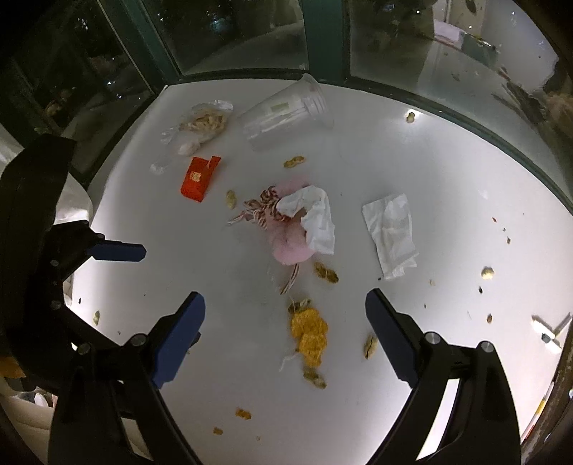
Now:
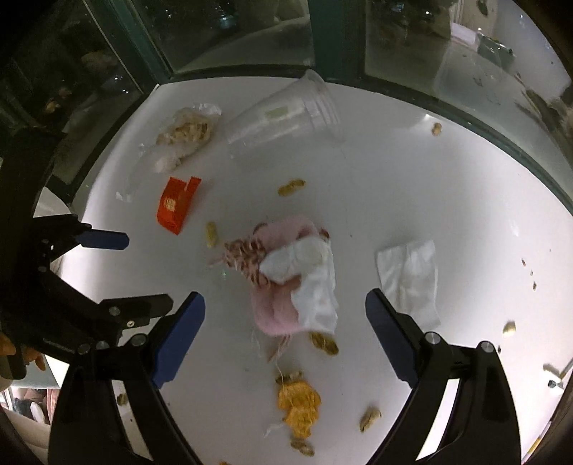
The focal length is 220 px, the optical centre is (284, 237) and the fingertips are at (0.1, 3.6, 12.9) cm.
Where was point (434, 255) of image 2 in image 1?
[407, 204]
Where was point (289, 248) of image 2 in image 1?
[296, 193]
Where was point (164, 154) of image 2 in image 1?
[188, 139]
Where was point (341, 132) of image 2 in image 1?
[331, 121]
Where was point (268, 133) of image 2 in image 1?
[274, 122]
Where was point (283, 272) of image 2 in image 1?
[293, 207]
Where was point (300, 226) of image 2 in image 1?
[303, 182]
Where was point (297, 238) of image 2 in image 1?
[301, 187]
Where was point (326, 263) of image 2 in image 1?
[324, 201]
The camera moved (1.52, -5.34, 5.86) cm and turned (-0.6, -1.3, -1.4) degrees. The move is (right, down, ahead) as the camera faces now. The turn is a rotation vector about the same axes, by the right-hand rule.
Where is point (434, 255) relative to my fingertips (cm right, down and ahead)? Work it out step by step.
Same point in image 1: (407, 204)
Lens distortion: too large to triangulate
Depth ≈ 16.2 cm
Right of the camera ≈ 13.4 cm
Down from the camera ≈ 1.6 cm
From the fingertips = (right, down, depth) - fingertips = (13.4, 1.6, 16.2) - (0.1, 3.6, 12.9) = (13.3, -2.0, 3.3) cm
Between the fingers? no
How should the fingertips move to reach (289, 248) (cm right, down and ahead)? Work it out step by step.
Same point in image 1: (296, 193)
Lens distortion: small
Corrected for the turn = (296, 193) rotated by (0.6, 1.3, 1.4) degrees = (302, 191)
Parallax in y = 191 - 248 = -57 px
Pixels from centre = 191 - 237 = -46 px
Depth = (focal length · move down - pixels from centre · move ahead) / parallax = (220 · (-5.34) - (-46) · 5.86) / (-57) = (-1174.8 - (-269.56)) / (-57) = -905.24 / (-57) = 15.9 cm
Right of the camera = (x - centre x) · depth / focal length = (289 - 284) · 15.9 / 220 = 0.4 cm
Down from the camera = (y - centre y) · depth / focal length = (248 - 237) · 15.9 / 220 = 0.8 cm
From the fingertips = (right, down, depth) - fingertips = (0.4, 0.8, 15.9) - (0.1, 3.6, 12.9) = (0.3, -2.8, 3.0) cm
Between the fingers? no
